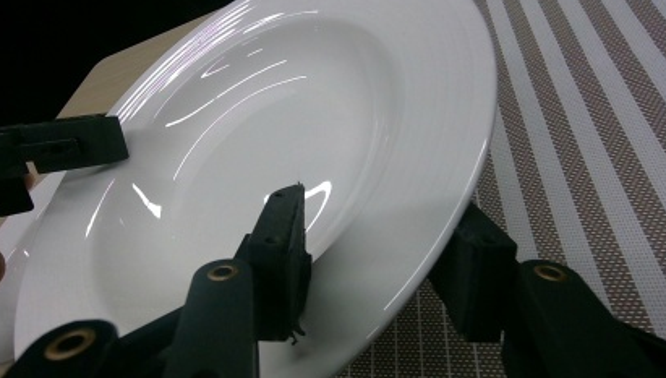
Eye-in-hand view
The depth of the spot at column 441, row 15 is 10.1 cm.
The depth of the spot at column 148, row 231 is 17.3 cm.
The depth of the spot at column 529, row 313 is 6.1 cm.
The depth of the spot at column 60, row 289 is 14.4 cm.
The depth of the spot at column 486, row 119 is 7.9 cm.
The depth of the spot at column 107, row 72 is 60.7 cm.
